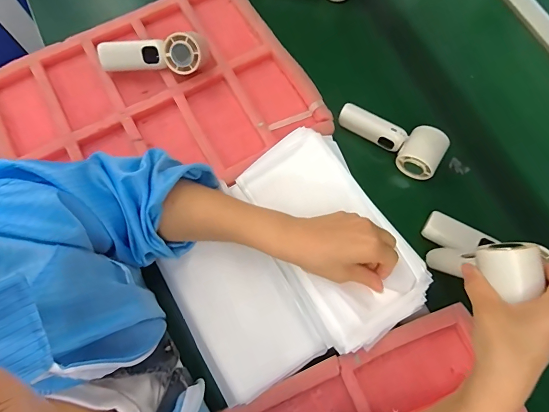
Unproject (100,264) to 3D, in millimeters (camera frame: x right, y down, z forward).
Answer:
(-149, 50, 303)

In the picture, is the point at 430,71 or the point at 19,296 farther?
the point at 430,71

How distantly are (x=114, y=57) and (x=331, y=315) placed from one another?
0.468 meters

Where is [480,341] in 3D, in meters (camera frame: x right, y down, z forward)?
(0.180, 0.119, 0.310)

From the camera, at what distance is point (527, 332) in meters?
0.291

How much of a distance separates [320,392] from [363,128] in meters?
0.355

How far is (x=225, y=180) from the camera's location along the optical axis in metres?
0.477

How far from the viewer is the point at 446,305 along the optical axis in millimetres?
440

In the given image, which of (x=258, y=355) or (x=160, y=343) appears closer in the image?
(x=160, y=343)

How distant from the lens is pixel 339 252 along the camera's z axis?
0.355 metres

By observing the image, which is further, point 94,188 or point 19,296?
point 94,188

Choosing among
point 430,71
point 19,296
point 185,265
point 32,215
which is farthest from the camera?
point 430,71

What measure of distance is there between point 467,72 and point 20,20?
1.113 metres

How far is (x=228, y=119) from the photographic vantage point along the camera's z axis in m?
0.522

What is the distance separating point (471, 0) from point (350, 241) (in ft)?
2.947

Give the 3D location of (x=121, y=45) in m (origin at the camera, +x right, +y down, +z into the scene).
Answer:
(-0.223, -0.233, 0.513)

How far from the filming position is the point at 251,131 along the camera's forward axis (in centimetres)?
51.0

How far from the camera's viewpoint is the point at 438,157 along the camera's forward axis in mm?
490

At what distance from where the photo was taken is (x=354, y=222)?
0.367m

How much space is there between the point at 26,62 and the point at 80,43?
89 mm

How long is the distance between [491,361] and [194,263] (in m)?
0.325

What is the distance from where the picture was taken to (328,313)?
0.401 meters

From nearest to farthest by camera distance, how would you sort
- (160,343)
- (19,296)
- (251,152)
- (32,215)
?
(19,296), (32,215), (160,343), (251,152)
